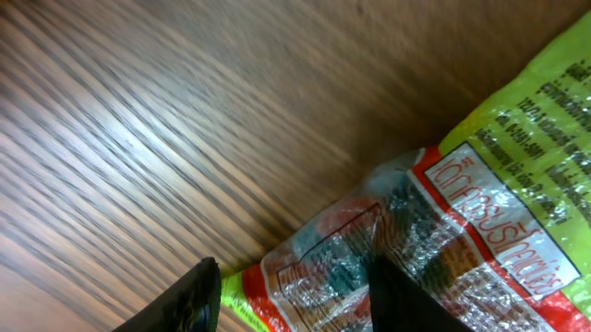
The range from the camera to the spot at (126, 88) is 96 millimetres.
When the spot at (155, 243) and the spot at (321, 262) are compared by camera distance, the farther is the spot at (155, 243).
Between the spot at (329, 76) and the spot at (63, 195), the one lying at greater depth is the spot at (63, 195).
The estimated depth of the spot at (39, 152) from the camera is 109 millimetres.
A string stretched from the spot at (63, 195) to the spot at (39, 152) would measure 18 millimetres.
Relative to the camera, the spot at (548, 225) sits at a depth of 80 millimetres.
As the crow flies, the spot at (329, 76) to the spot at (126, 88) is 65 millimetres.
